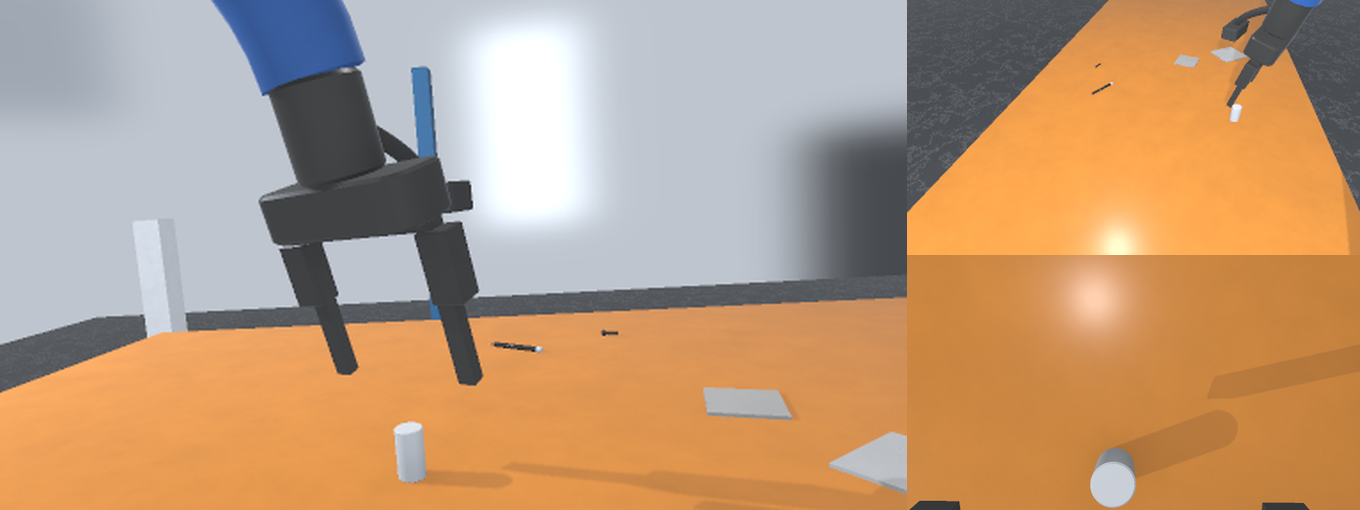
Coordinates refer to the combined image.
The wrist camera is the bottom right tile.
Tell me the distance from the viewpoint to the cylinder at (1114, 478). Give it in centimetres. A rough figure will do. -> 15
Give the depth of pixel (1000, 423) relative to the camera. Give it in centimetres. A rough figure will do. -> 19
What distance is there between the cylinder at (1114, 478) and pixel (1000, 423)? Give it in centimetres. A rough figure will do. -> 8
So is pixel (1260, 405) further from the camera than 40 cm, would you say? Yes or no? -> No.
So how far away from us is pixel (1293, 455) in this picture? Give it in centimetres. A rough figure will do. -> 20
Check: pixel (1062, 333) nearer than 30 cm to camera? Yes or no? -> Yes.
